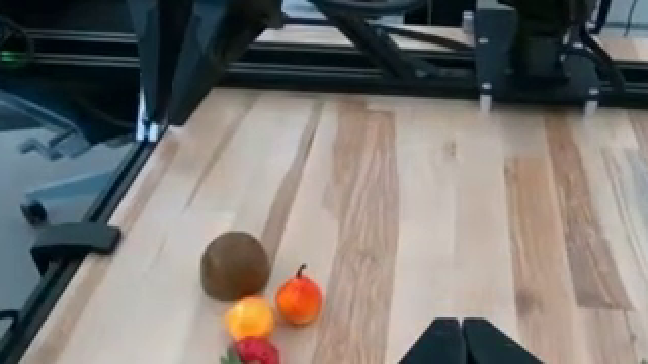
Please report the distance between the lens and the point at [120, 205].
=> approximately 22.2 inches
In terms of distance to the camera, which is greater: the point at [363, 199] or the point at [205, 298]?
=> the point at [363, 199]
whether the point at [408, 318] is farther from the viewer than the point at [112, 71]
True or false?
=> false
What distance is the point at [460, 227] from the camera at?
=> approximately 20.4 inches
